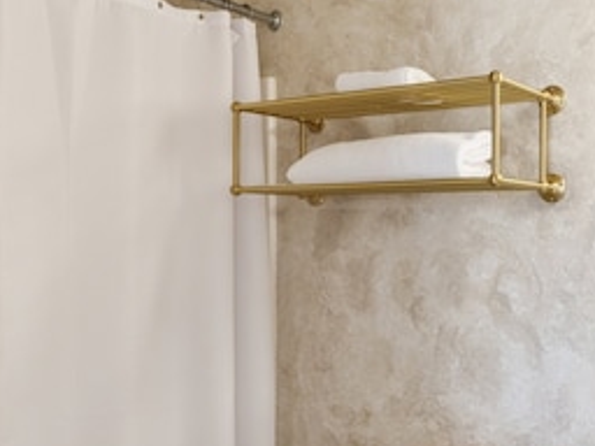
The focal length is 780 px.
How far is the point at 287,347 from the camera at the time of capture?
225cm

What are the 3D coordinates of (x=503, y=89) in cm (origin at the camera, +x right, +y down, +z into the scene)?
(44, -29, 163)

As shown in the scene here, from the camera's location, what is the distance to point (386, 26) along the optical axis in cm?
201

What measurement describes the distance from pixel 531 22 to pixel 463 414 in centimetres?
94

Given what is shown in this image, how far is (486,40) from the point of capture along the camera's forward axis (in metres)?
1.81

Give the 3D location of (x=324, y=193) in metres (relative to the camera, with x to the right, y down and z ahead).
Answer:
(0.07, -0.07, 2.00)

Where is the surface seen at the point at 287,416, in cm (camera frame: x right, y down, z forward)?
(-2, 55, 225)

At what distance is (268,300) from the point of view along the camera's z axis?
2.21m

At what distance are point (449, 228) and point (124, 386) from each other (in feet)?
2.82

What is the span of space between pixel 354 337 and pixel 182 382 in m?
0.45

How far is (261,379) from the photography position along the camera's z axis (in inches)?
86.8

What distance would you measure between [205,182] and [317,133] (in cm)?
34

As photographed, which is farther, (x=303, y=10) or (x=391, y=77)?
(x=303, y=10)

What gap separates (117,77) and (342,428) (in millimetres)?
1059

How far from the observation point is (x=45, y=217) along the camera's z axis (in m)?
1.81

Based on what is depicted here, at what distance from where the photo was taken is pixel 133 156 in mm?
1958

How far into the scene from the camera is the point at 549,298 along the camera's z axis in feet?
5.63

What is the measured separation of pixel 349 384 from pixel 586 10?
112 cm

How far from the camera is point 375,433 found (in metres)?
2.04

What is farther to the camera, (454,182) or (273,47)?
(273,47)
